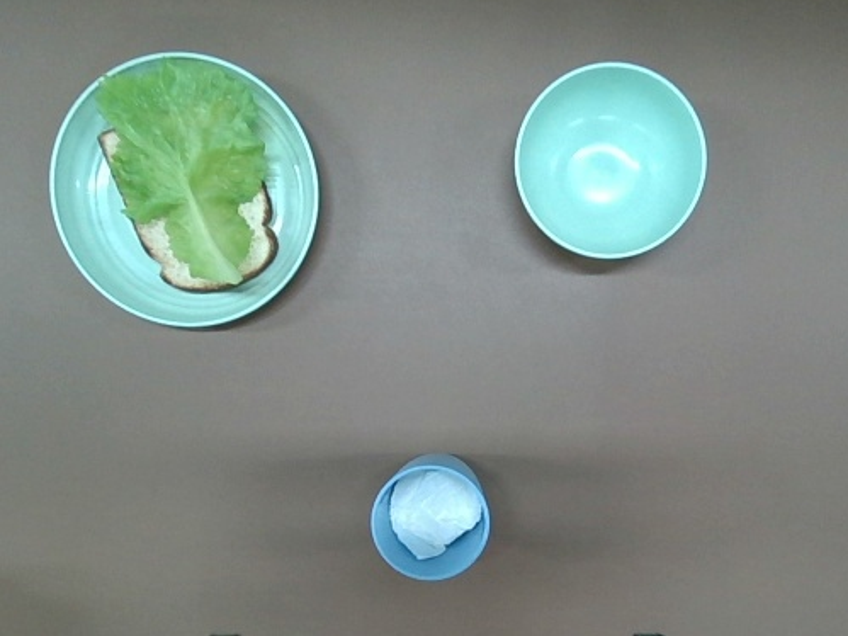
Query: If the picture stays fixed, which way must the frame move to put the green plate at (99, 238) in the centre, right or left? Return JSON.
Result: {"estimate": "left"}
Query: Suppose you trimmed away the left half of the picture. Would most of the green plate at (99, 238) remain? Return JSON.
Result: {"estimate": "no"}
